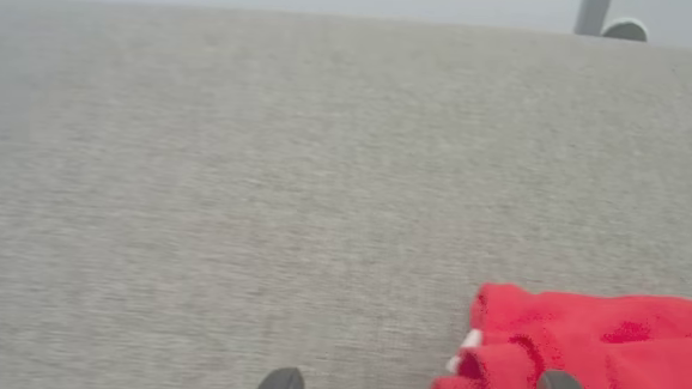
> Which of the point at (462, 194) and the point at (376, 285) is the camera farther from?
the point at (462, 194)
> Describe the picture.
A slightly blurry view from a gripper shows a crumpled red cloth at the lower right of a plain grey surface, with a grey post and a rounded object beyond its far edge.
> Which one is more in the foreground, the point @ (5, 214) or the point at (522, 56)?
the point @ (5, 214)
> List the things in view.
A bunched red cloth with a bit of white at its edge, a grey surface, two dark gripper tips, and a grey post beside a rounded pale object at the top right.
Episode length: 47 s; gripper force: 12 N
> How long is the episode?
47 s
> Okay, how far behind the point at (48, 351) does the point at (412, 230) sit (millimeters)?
36 mm
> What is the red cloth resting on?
The red cloth is on a grey, textured surface.
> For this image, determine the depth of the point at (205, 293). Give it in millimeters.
190 mm
